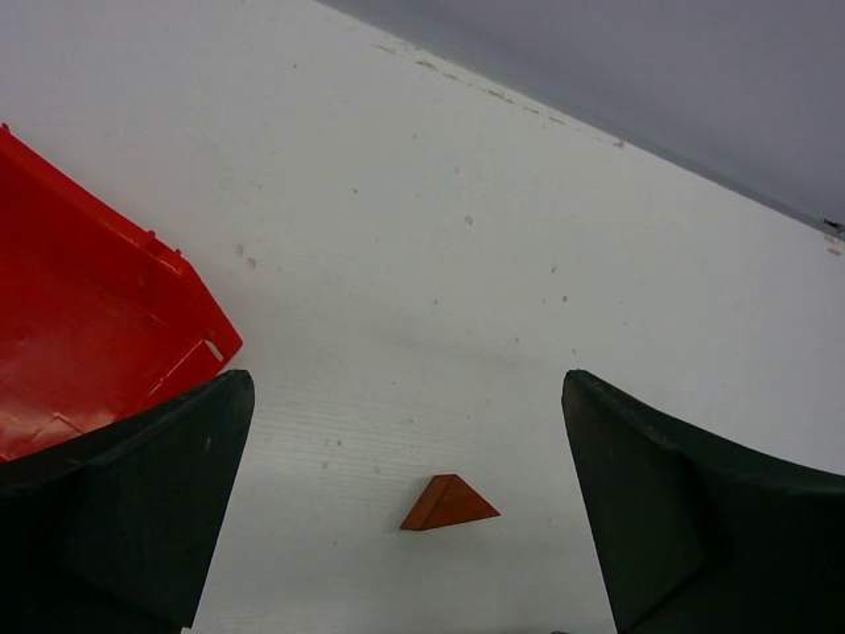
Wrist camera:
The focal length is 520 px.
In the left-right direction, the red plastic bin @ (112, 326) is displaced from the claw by 7 inches to the left.
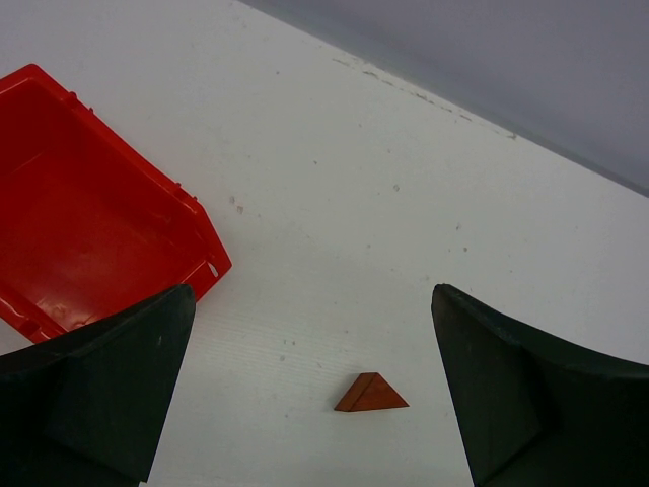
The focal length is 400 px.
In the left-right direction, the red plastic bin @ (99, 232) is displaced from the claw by 7 inches to the left.
